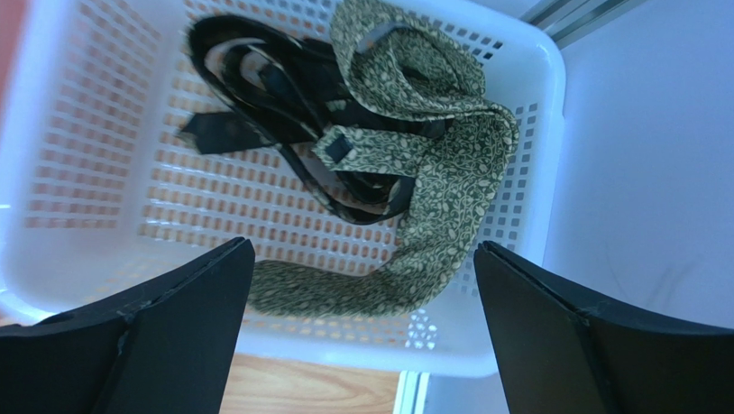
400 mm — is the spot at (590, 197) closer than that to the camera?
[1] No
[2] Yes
2
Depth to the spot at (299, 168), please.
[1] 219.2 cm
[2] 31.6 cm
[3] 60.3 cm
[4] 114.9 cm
2
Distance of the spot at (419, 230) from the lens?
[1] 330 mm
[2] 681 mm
1
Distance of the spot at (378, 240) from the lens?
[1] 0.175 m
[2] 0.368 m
2
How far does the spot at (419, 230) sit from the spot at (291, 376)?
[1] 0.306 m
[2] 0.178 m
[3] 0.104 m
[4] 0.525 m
2
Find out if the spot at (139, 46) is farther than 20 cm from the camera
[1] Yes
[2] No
1
